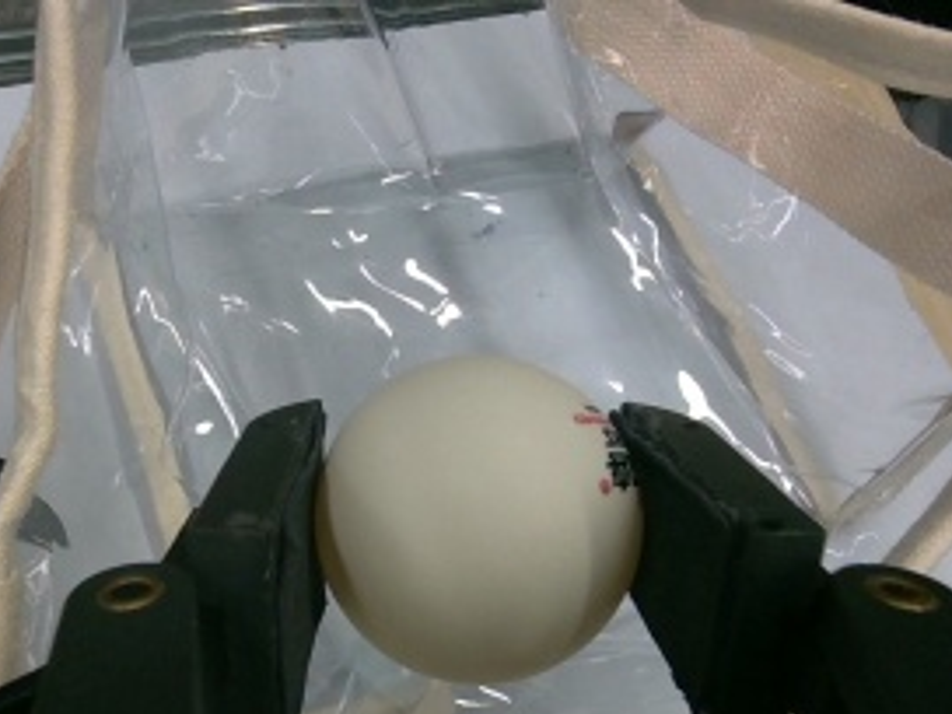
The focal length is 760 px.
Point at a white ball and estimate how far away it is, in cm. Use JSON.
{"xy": [477, 512], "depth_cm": 8.1}
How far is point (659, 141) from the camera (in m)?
0.360
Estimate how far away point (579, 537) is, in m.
0.082
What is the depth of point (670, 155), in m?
0.359
